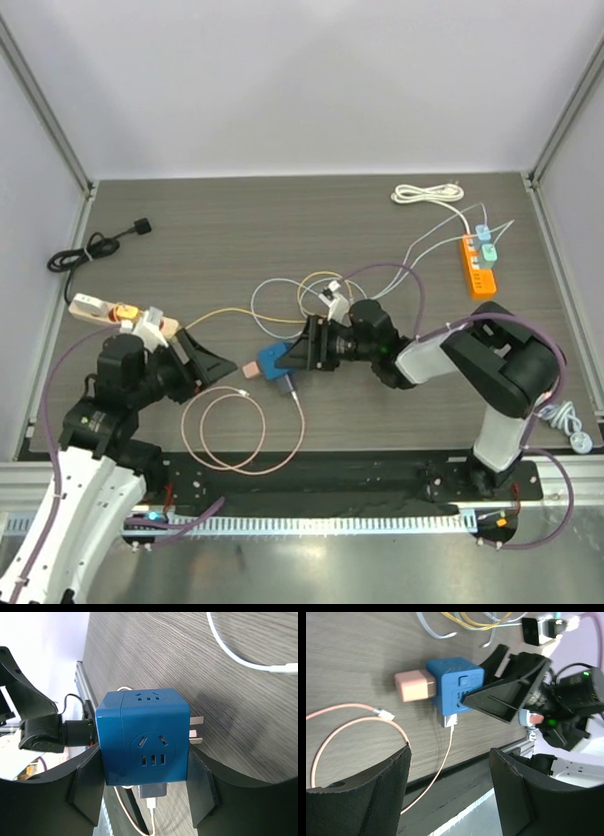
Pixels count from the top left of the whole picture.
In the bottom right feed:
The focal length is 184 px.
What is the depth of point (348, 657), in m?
0.20
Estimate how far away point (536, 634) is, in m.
0.26
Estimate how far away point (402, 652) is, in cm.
24.5
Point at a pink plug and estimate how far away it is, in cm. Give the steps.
Position in the image: (411, 686)
Opposite edges: (396, 688), (435, 682)
Size in pixels = sqrt((435 - 396)^2 + (688 - 682)^2) = 39 px
Physical size ≈ 4.7 cm
Distance = focal length * physical size / size in pixels = 184 * 4.7 / 39 = 22.2 cm
